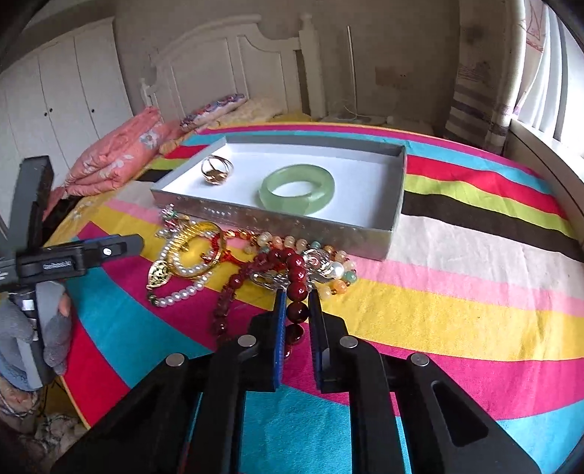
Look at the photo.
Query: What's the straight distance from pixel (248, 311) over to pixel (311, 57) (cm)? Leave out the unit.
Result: 114.8
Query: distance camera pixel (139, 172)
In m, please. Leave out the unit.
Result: 0.981
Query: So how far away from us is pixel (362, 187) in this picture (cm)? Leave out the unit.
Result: 23.8
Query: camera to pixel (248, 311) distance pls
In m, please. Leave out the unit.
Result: 0.153
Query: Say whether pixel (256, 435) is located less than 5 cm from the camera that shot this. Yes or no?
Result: no
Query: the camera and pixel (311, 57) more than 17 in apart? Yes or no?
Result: yes
